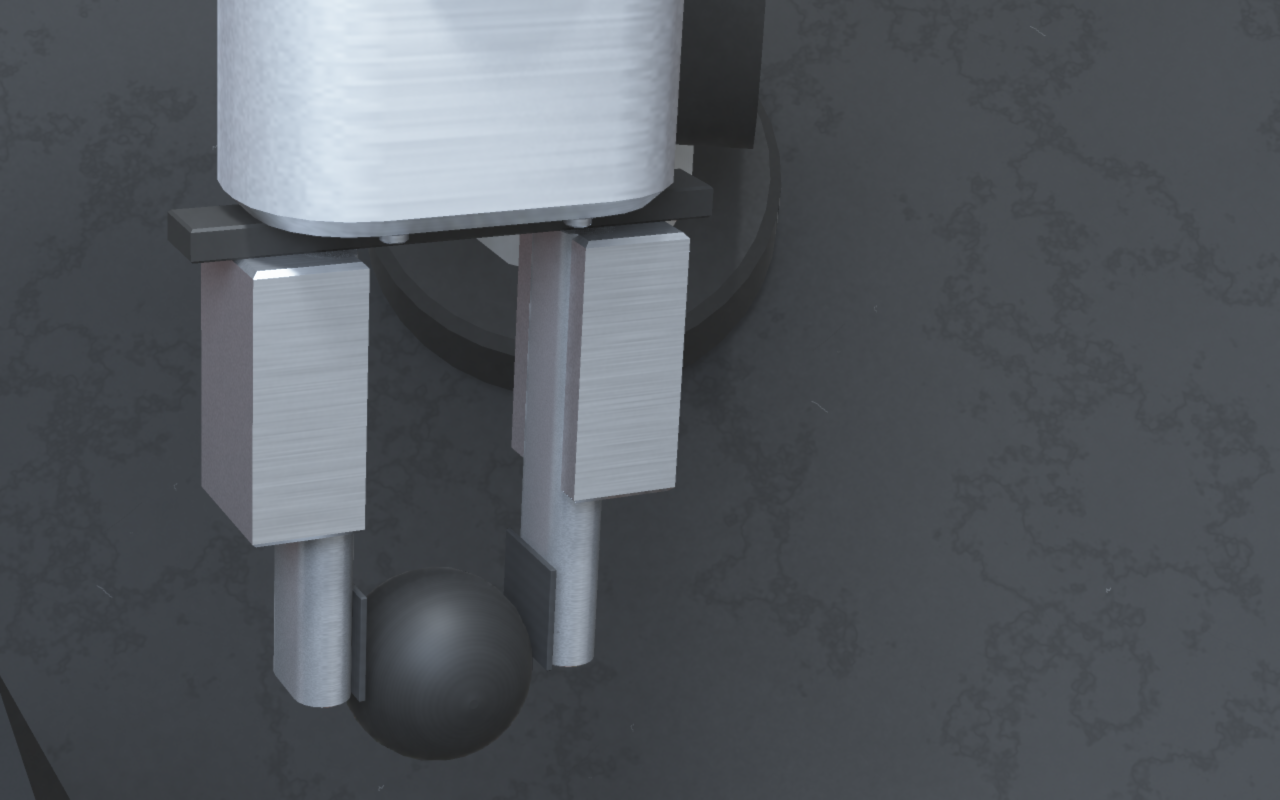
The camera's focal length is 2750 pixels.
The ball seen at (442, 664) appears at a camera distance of 493 mm.
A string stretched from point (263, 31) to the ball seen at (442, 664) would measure 121 mm.
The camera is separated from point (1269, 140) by 983 mm.
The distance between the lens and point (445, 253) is 918 mm.
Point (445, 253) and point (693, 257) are 83 mm apart.
